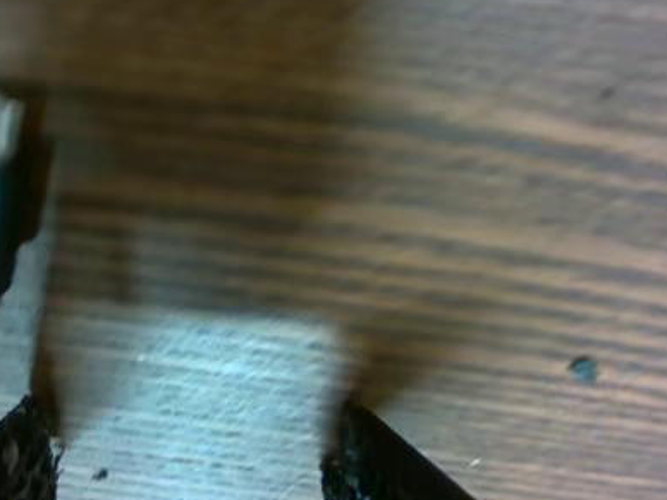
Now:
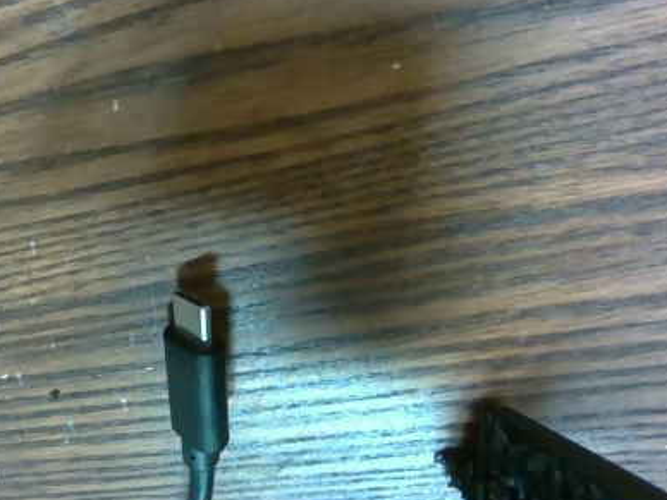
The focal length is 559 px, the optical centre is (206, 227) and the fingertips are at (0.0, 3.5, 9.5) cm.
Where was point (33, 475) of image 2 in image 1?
out of view
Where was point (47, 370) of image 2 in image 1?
out of view
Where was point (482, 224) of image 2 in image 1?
[387, 120]
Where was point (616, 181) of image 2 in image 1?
[531, 117]
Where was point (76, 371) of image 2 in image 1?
out of view
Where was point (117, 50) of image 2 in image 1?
out of view
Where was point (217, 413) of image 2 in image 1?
out of view
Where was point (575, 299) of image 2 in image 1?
[442, 235]
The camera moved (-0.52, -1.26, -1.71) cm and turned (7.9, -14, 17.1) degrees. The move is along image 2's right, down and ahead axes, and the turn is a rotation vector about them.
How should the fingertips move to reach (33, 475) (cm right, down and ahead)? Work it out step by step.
In image 1: out of view, so can't triangulate
Estimated depth ≈ 11.5 cm
Right of the camera = (x − centre x) × depth / focal length = (33 − 206) × 11.5 / 559 = -3.6 cm
Down from the camera = (y − centre y) × depth / focal length = (475 − 227) × 11.5 / 559 = 5.1 cm
From the fingertips = (right, down, depth) − fingertips = (-3.6, 5.1, 11.5) − (0.0, 3.5, 9.5) = (-3.6, 1.6, 2.0) cm
If I closed now, would that point be between the fingertips? no
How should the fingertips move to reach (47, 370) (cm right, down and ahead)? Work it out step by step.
In image 1: out of view, so can't triangulate
Estimated depth ≈ 10.5 cm
Right of the camera = (x − centre x) × depth / focal length = (47 − 206) × 10.5 / 559 = -3.0 cm
Down from the camera = (y − centre y) × depth / focal length = (370 − 227) × 10.5 / 559 = 2.7 cm
From the fingertips = (right, down, depth) − fingertips = (-3.0, 2.7, 10.5) − (0.0, 3.5, 9.5) = (-3.0, -0.8, 1.0) cm
If I closed now, would that point be between the fingertips? maybe
